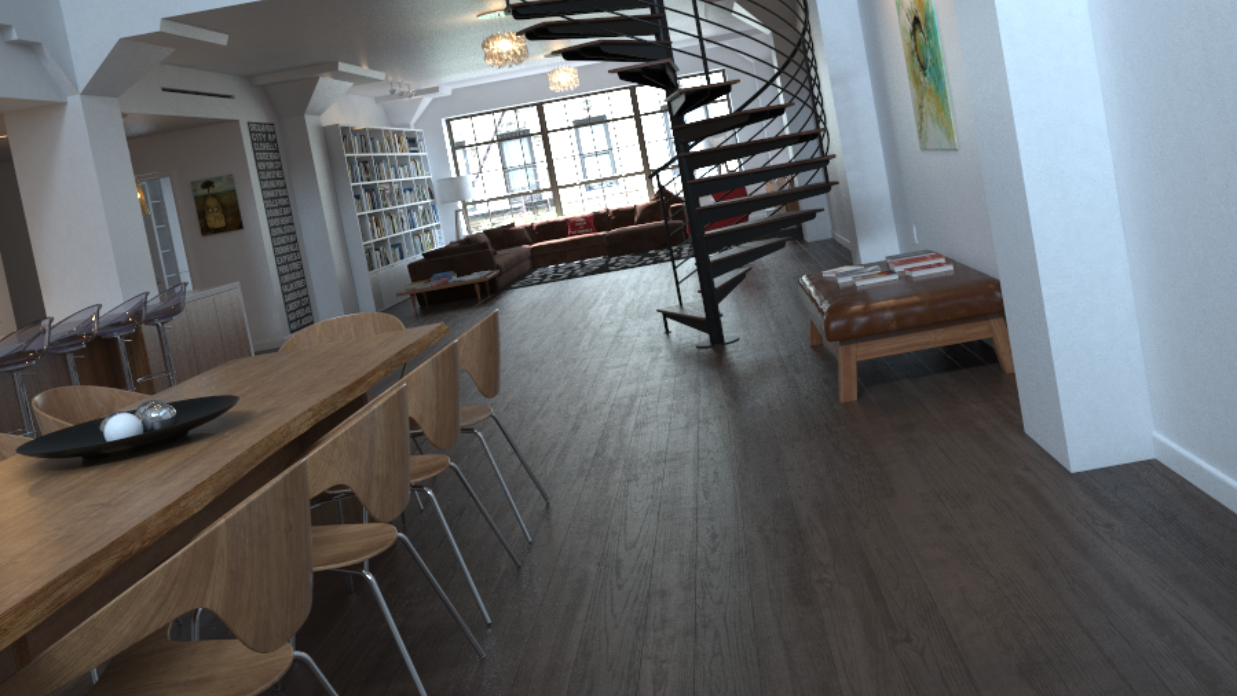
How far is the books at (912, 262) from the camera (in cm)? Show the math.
Opposite edges: (888, 266), (944, 259)
True size: about 31.6 cm
Apparent size = sqrt((944 - 888)^2 + (266 - 259)^2) = 56 px
Focal length: about 1220 px
Distance from the camera = focal length * true size / apparent size = 1220 * 31.6 / 56 = 688.4 cm
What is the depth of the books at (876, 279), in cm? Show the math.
Opposite edges: (853, 282), (897, 273)
True size: about 23.6 cm
Apparent size = sqrt((897 - 853)^2 + (282 - 273)^2) = 45 px
Distance from the camera = focal length * true size / apparent size = 1220 * 23.6 / 45 = 639.8 cm
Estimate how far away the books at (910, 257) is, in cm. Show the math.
Opposite edges: (886, 261), (938, 252)
True size: about 30.8 cm
Apparent size = sqrt((938 - 886)^2 + (261 - 252)^2) = 53 px
Distance from the camera = focal length * true size / apparent size = 1220 * 30.8 / 53 = 709.0 cm
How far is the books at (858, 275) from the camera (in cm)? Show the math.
Opposite edges: (836, 277), (881, 268)
True size: about 25.9 cm
Apparent size = sqrt((881 - 836)^2 + (277 - 268)^2) = 46 px
Distance from the camera = focal length * true size / apparent size = 1220 * 25.9 / 46 = 686.9 cm
